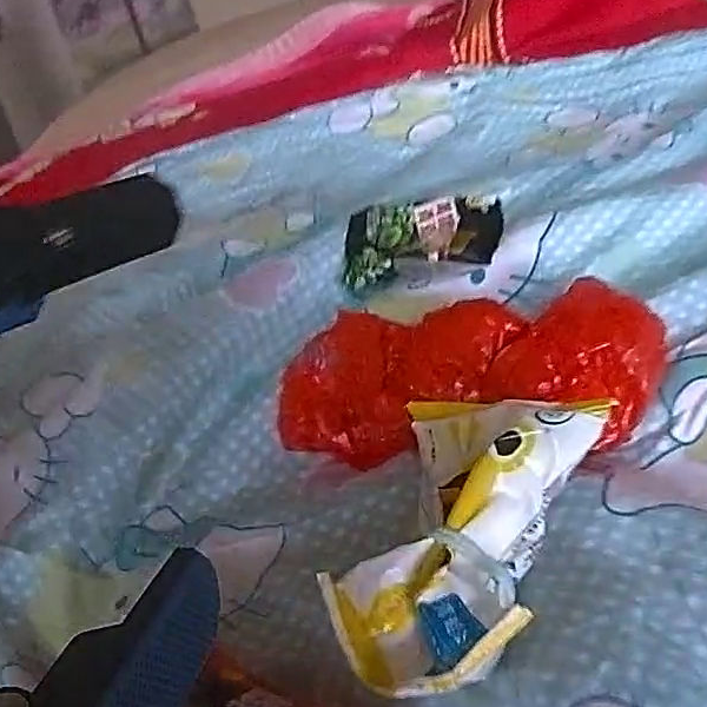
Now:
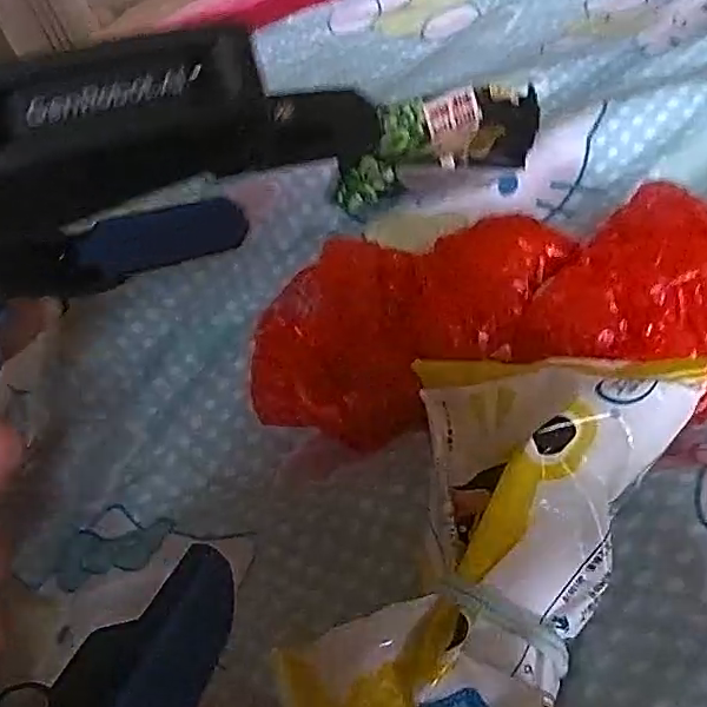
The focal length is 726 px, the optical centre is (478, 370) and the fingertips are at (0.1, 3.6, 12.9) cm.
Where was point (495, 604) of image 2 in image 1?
[468, 548]
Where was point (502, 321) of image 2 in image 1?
[472, 375]
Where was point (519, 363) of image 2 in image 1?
[483, 402]
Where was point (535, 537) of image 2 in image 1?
[494, 508]
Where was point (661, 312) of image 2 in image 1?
[584, 370]
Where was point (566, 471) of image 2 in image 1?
[515, 467]
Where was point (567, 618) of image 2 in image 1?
[515, 562]
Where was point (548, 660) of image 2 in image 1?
[503, 586]
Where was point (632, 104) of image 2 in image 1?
[575, 214]
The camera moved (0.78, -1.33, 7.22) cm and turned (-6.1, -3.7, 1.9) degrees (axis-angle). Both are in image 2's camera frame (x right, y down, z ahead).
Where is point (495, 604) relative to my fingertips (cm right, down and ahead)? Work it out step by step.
Match in image 1: (468, 548)
Lens distortion: small
Without the rotation = (468, 548) rotated by (6.1, 3.7, -1.9) degrees = (519, 467)
Shift in y = 467 - 604 = -137 px
Pixels from centre = 467 - 370 = 97 px
Depth = (focal length * move down - pixels from centre * move ahead) / shift = (726 * (-1.33) - 97 * 7.22) / (-137) = (-965.58 - 700.34) / (-137) = -1665.92 / (-137) = 12.2 cm
Right of the camera ≈ 0.3 cm
Down from the camera ≈ 4.1 cm
From the fingertips = (right, down, depth) - fingertips = (0.3, 4.1, 12.2) - (0.1, 3.6, 12.9) = (0.2, 0.5, -0.7) cm
If I closed now, would that point be between the fingertips? yes
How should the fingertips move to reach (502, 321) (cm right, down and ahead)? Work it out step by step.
Match in image 1: (472, 375)
Lens distortion: small
Without the rotation = (472, 375) rotated by (6.1, 3.7, -1.9) degrees = (518, 297)
Shift in y = 297 - 321 = -24 px
Pixels from centre = 297 - 370 = -73 px
Depth = (focal length * move down - pixels from centre * move ahead) / shift = (726 * (-1.33) - (-73) * 7.22) / (-24) = (-965.58 - (-527.06)) / (-24) = -438.52 / (-24) = 18.3 cm
Right of the camera = (x - centre x) * depth / focal length = (502 - 478) * 18.3 / 726 = 0.6 cm
Down from the camera = (y - centre y) * depth / focal length = (321 - 370) * 18.3 / 726 = -1.2 cm
From the fingertips = (right, down, depth) - fingertips = (0.6, -1.2, 18.3) - (0.1, 3.6, 12.9) = (0.5, -4.8, 5.4) cm
If I closed now, would that point be between the fingertips? no
